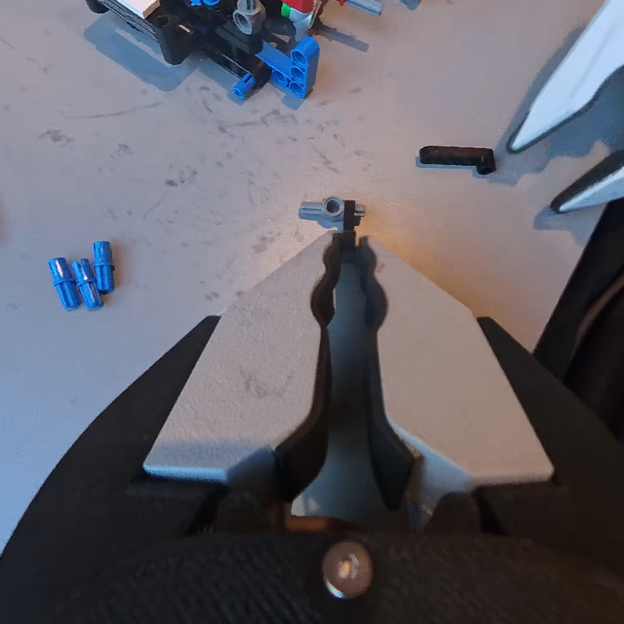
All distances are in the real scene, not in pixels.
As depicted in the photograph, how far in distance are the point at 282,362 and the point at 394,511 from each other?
83 mm

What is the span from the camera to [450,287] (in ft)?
0.507

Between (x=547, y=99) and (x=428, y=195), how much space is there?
0.173ft

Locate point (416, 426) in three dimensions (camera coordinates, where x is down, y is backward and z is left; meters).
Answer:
(0.019, -0.072, -0.018)

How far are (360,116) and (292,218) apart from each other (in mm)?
53

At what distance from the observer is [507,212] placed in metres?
0.162

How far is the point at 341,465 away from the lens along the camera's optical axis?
14.1cm

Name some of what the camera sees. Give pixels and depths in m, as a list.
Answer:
- black bent beam (457,156): 0.157 m

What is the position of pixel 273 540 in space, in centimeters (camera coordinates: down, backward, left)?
(2.8, -5.6, 0.4)

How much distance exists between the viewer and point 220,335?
93 mm

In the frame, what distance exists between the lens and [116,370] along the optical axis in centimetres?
14.0

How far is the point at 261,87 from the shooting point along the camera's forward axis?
0.160 metres

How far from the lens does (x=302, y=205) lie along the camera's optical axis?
152 millimetres

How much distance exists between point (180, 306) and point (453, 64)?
15.3 cm

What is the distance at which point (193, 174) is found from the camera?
15.2 cm
